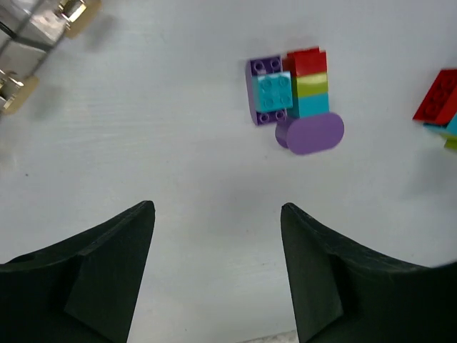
Is the claw right of the cyan brick located at [272, 88]?
(A) Yes
(B) No

B

Along the camera's axes, how far is it from the cyan brick located at [272, 88] to the lime green brick located at [310, 85] in each of left/right, up/down and forward/back?
(A) 4 cm right, then 1 cm up, then 1 cm forward
(B) 4 cm left, then 1 cm up, then 1 cm forward

A

Is moving the gripper left a move away from the purple brick located at [262, 66]?
(A) No
(B) Yes

B

